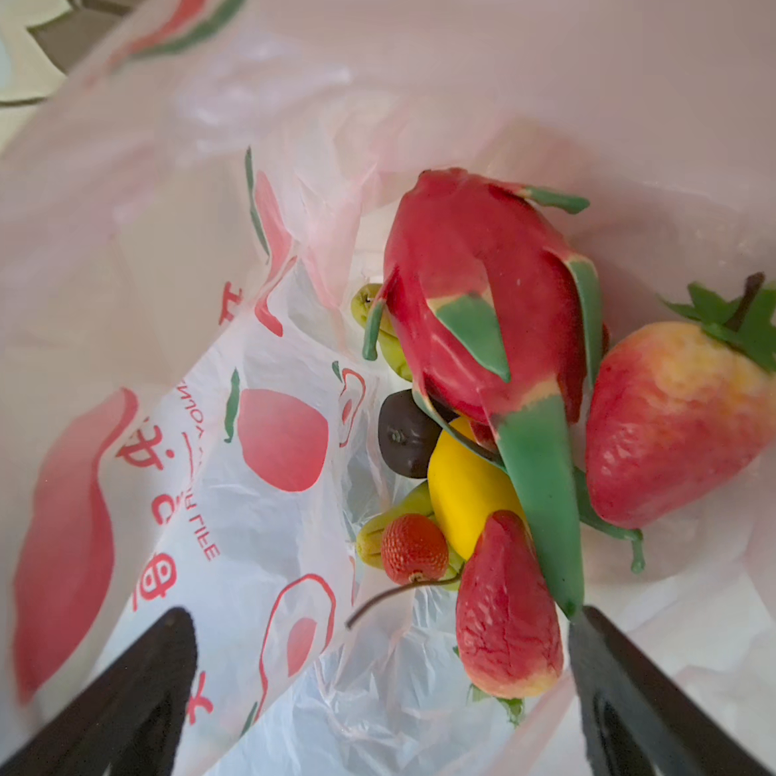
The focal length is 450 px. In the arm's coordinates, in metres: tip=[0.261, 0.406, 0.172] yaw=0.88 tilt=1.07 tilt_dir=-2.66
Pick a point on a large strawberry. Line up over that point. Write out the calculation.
Large strawberry: at (682, 431)
Spot straight below the gripper: (676, 505)
Gap right in the image ≈ 0.007 m
Gap up in the image ≈ 0.028 m
Image right, in the arm's axes = (cos(yaw), sin(yaw)) = (cos(0.88), sin(0.88)) = (0.637, 0.771)
Image up, in the arm's axes = (-sin(yaw), cos(yaw)) = (-0.771, 0.637)
Move = gap right × image right + gap up × image up = 0.007 × (0.637, 0.771) + 0.028 × (-0.771, 0.637) = (-0.017, 0.023) m
New position = tip + move = (0.261, 0.406) + (-0.017, 0.023) = (0.244, 0.429) m
Length of the move = √((-0.017)² + 0.023²) = 0.029 m
Lined up before moving (within 0.02 m)? 0.029 ≥ 0.02, so no
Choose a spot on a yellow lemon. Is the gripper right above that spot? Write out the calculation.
Yellow lemon: at (465, 494)
Spot straight below the gripper: (676, 505)
Gap right in the image ≈ -0.097 m
Gap up in the image ≈ -0.026 m, ignoring height (the point only appears above the landing spot because of the viewpoint)
Image right, in the arm's axes = (cos(yaw), sin(yaw)) = (cos(0.88), sin(0.88)) = (0.637, 0.771)
Image up, in the arm's axes = (-sin(yaw), cos(yaw)) = (-0.771, 0.637)
Move = gap right × image right + gap up × image up = -0.097 × (0.637, 0.771) + (-0.026) × (-0.771, 0.637) = (-0.042, -0.091) m
New position = tip + move = (0.261, 0.406) + (-0.042, -0.091) = (0.219, 0.315) m
Length of the move = √((-0.042)² + (-0.091)²) = 0.100 m
Lined up (within 0.02 m)? 0.100 ≥ 0.02, so no
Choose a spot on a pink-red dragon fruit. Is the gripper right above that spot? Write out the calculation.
Pink-red dragon fruit: at (480, 313)
Spot straight below the gripper: (676, 505)
Gap right in the image ≈ -0.054 m
Gap up in the image ≈ 0.063 m
Image right, in the arm's axes = (cos(yaw), sin(yaw)) = (cos(0.88), sin(0.88)) = (0.637, 0.771)
Image up, in the arm's axes = (-sin(yaw), cos(yaw)) = (-0.771, 0.637)
Move = gap right × image right + gap up × image up = -0.054 × (0.637, 0.771) + 0.063 × (-0.771, 0.637) = (-0.083, -0.002) m
New position = tip + move = (0.261, 0.406) + (-0.083, -0.002) = (0.178, 0.404) m
Length of the move = √((-0.083)² + (-0.002)²) = 0.083 m
Lined up (within 0.02 m)? 0.083 ≥ 0.02, so no
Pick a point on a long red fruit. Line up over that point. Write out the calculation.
Long red fruit: at (504, 612)
Spot straight below the gripper: (676, 505)
Gap right in the image ≈ -0.041 m
Gap up in the image ≈ -0.047 m
Image right, in the arm's axes = (cos(yaw), sin(yaw)) = (cos(0.88), sin(0.88)) = (0.637, 0.771)
Image up, in the arm's axes = (-sin(yaw), cos(yaw)) = (-0.771, 0.637)
Move = gap right × image right + gap up × image up = -0.041 × (0.637, 0.771) + (-0.047) × (-0.771, 0.637) = (0.010, -0.062) m
New position = tip + move = (0.261, 0.406) + (0.010, -0.062) = (0.271, 0.344) m
Length of the move = √(0.010² + (-0.062)²) = 0.063 m
Lined up before moving (within 0.02 m)? 0.063 ≥ 0.02, so no
